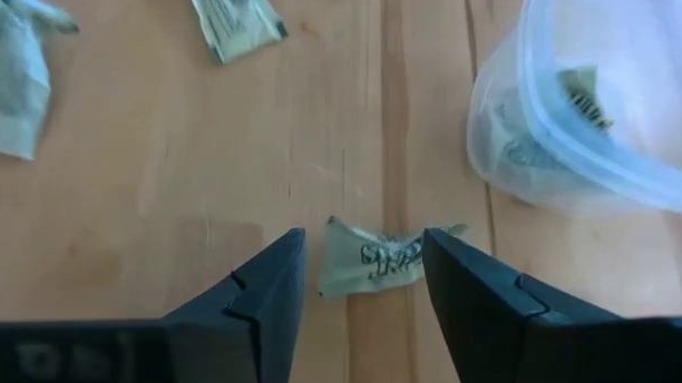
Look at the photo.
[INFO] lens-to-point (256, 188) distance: 131 mm
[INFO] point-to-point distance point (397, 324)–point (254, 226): 60 mm
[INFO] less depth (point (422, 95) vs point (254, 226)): point (254, 226)
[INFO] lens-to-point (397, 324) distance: 126 mm
